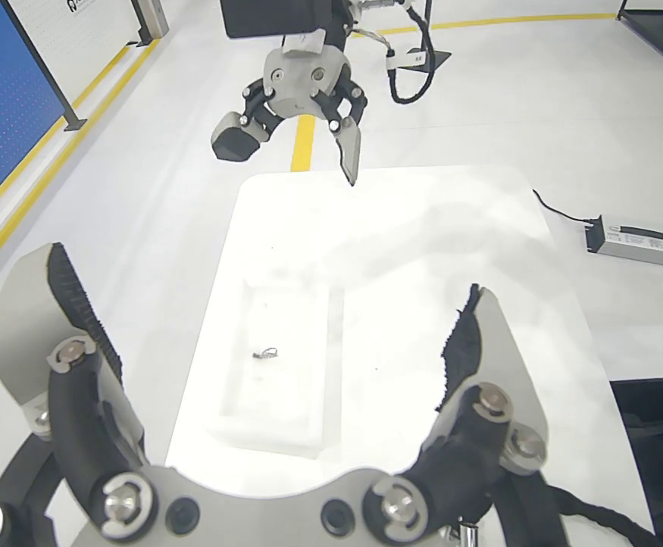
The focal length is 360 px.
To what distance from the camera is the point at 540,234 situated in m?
0.702

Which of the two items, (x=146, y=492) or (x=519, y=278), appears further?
(x=519, y=278)

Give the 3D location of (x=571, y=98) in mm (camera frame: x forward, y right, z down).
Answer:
(2086, 1285, -936)

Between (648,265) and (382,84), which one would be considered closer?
(648,265)

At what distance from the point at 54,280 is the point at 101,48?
11.914 ft

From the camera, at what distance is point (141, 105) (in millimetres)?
2432

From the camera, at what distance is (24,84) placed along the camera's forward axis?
1.855 m

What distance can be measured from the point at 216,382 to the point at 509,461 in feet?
1.606

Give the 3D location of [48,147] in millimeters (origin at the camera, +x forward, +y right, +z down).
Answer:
(2150, -1947, -880)

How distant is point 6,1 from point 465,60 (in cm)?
284.4

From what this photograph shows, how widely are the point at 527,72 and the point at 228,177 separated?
189.7 centimetres

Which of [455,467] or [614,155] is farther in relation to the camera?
[614,155]

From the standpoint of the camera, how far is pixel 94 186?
6.102 feet

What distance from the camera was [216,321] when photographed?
0.601 m

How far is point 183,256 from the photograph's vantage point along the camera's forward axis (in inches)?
58.99

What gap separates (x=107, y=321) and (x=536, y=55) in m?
2.882

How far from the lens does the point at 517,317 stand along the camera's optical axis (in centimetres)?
60.4

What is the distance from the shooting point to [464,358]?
107 mm

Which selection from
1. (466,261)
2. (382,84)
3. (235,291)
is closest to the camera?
(235,291)

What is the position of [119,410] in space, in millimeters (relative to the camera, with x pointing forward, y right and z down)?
(77, -49, 32)

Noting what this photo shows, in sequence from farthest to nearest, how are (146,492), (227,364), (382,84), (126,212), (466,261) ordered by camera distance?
(382,84) → (126,212) → (466,261) → (227,364) → (146,492)

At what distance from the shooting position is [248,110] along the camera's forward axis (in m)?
0.323

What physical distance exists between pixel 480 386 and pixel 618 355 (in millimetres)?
964
